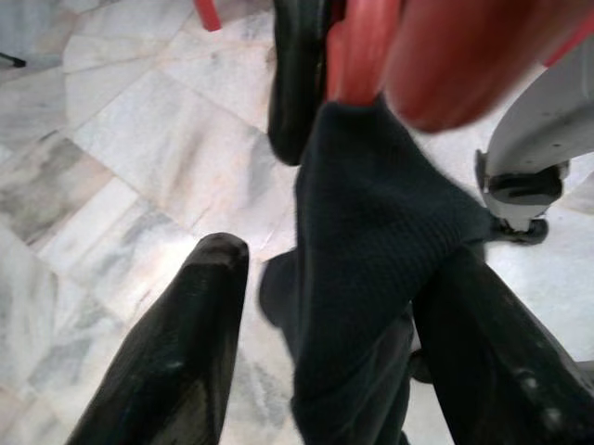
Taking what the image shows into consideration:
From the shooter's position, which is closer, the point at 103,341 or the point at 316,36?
the point at 316,36

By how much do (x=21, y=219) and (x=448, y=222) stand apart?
1.253 m

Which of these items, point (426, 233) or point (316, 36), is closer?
point (426, 233)

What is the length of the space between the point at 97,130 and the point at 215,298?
1.167m

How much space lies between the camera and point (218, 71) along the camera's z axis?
1.028 meters

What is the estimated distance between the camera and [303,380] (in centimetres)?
8.0

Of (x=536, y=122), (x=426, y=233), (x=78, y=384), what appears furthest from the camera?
(x=78, y=384)

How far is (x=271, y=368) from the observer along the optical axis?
78.2cm

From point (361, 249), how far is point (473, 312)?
23 millimetres

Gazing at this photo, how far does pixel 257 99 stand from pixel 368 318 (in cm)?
97.4

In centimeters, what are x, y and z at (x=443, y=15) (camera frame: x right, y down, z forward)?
(3.3, -4.7, 8.5)

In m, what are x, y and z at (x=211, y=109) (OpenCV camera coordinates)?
(-0.235, -0.297, 0.998)

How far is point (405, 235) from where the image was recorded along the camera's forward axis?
7.1 centimetres

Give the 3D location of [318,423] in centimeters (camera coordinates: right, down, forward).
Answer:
(0.4, 4.5, 8.2)

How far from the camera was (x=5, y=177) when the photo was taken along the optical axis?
3.573ft

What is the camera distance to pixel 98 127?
1061mm

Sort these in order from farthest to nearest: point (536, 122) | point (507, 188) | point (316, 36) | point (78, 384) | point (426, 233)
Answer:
1. point (78, 384)
2. point (507, 188)
3. point (536, 122)
4. point (316, 36)
5. point (426, 233)

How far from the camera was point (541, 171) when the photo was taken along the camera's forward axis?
413 millimetres

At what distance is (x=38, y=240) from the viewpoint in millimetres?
1005

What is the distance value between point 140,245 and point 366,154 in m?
0.954

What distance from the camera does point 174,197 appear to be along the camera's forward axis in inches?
37.32

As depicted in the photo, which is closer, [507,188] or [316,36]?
[316,36]

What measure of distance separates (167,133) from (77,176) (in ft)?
0.931
